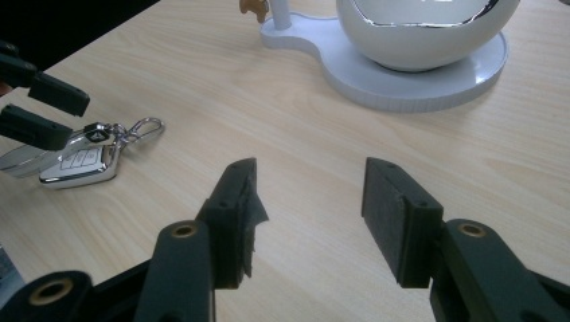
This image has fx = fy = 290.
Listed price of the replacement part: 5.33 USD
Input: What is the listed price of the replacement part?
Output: The listed price of the replacement part is 5.33 USD.
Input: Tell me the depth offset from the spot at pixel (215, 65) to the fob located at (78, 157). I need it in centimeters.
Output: -8.4 cm.
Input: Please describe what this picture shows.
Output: The picture shows dark gripper jaws above a light wood-grain surface, with a silver-trimmed key fob at the left and a glossy, pale rounded object on a pale base at the top.
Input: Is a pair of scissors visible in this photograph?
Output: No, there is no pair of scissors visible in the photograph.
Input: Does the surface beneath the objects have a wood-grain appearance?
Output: Yes, the surface has a light wood-grain appearance.
